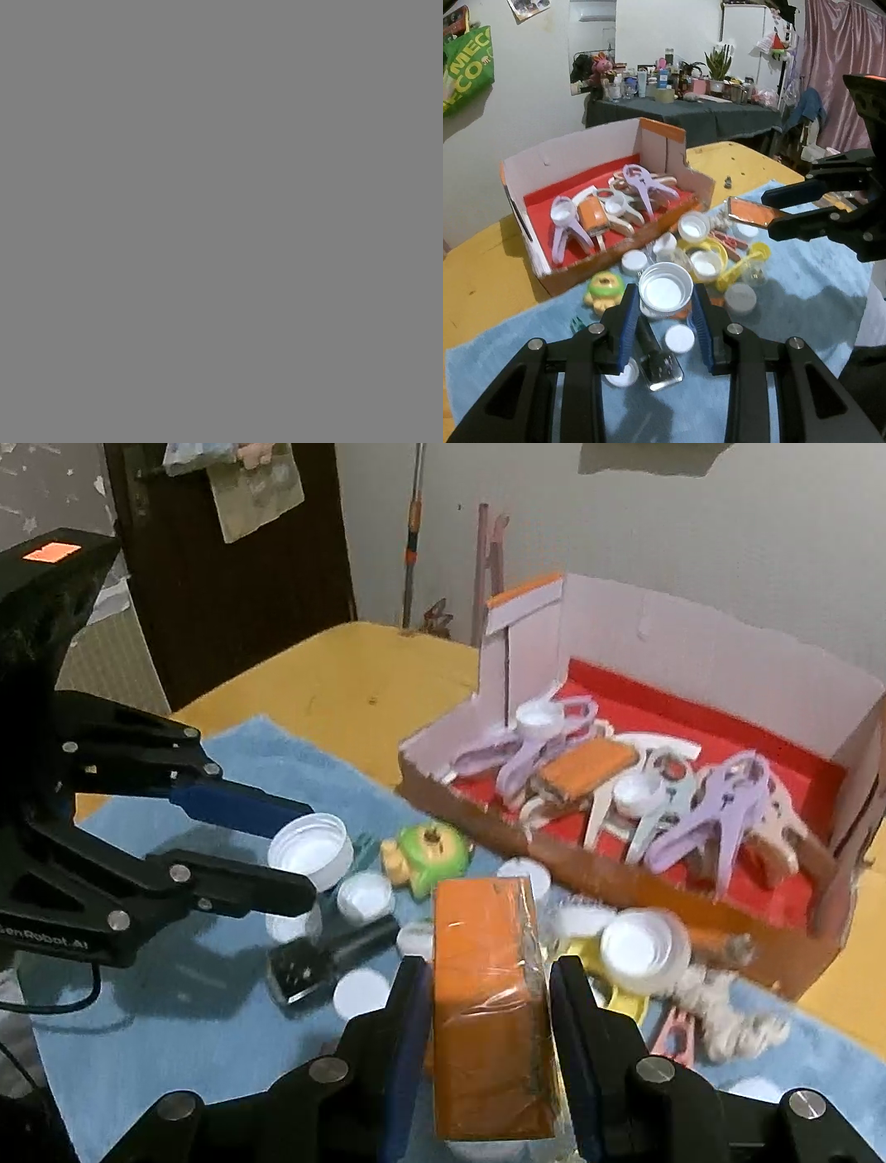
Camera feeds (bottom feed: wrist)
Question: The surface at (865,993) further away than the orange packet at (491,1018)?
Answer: Yes.

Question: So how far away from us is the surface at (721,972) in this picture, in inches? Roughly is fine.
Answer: Roughly 8 inches from the viewpoint.

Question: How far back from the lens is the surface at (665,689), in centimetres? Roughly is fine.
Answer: 38 centimetres or so.

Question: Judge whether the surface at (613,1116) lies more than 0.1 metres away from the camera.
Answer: No.

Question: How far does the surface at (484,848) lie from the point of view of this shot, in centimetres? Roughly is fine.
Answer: 31 centimetres, roughly.

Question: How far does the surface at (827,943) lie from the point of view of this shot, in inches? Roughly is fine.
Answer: Looks like 7 inches.

